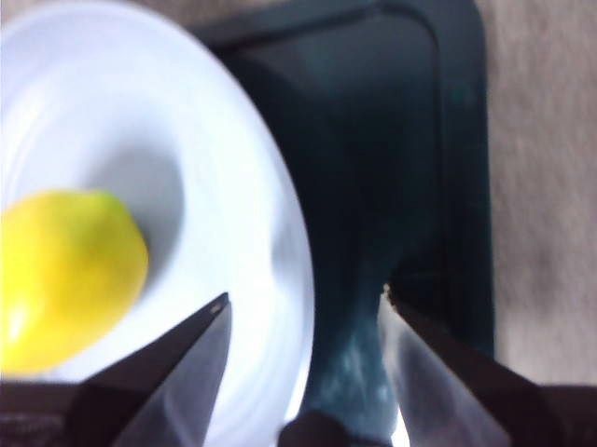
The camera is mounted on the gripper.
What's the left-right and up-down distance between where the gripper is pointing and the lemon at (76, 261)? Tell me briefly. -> You'd go 71 millimetres to the left and 14 millimetres up.
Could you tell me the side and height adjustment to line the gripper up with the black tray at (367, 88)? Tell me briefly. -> About 18 millimetres to the right and 64 millimetres up.
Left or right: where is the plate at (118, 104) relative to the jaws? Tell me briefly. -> Going by the photo, left.
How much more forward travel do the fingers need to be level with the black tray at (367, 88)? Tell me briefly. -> About 31 millimetres.
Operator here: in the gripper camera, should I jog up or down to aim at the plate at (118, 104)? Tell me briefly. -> Shift up, then it points at the plate at (118, 104).
